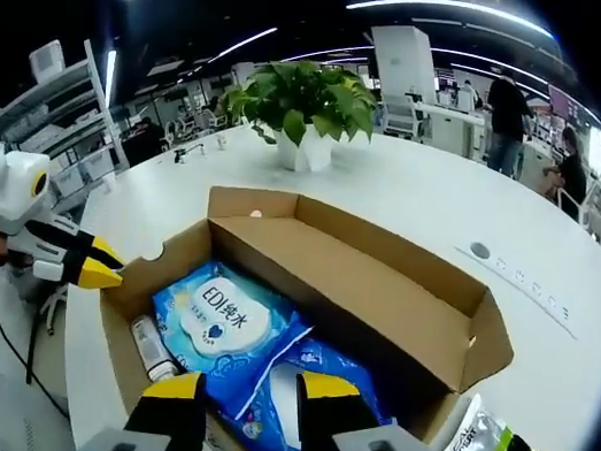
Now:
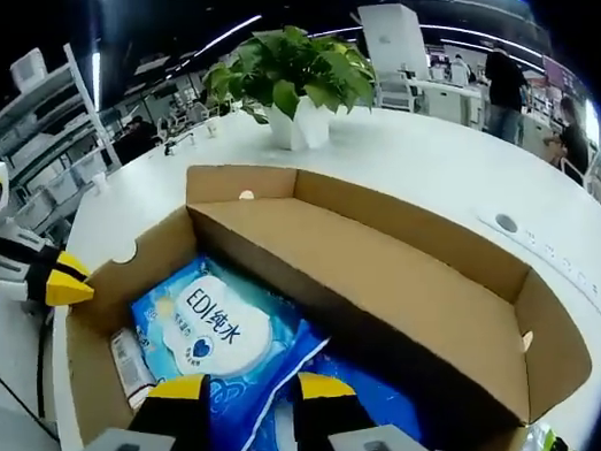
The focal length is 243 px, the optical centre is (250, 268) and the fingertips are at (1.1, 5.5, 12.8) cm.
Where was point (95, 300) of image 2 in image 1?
[122, 289]
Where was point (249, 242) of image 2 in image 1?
[258, 252]
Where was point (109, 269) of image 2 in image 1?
[138, 265]
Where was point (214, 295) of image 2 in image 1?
[226, 292]
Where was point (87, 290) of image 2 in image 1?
[117, 278]
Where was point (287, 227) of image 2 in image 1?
[288, 244]
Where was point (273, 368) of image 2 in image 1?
[270, 346]
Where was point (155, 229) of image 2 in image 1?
[180, 235]
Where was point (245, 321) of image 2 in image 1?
[250, 312]
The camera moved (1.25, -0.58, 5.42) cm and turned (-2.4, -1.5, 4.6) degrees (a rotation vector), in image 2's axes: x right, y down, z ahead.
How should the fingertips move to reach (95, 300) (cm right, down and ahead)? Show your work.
Match in image 1: (122, 289)
Lens distortion: too large to triangulate
Depth ≈ 20.0 cm
Right of the camera ≈ -15.0 cm
Down from the camera ≈ 3.2 cm
From the fingertips = (right, down, depth) − fingertips = (-15.0, 3.2, 20.0) − (1.1, 5.5, 12.8) = (-16.1, -2.3, 7.2) cm
Would the fingertips close on that exact spot? no
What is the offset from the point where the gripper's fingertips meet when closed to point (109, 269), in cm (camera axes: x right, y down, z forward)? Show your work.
Match in image 1: (138, 265)
Lens distortion: too large to triangulate
Depth ≈ 20.1 cm
Right of the camera ≈ -13.2 cm
Down from the camera ≈ 0.1 cm
From the fingertips = (right, down, depth) − fingertips = (-13.2, 0.1, 20.1) − (1.1, 5.5, 12.8) = (-14.3, -5.4, 7.3) cm
Would the fingertips close on that exact spot? no
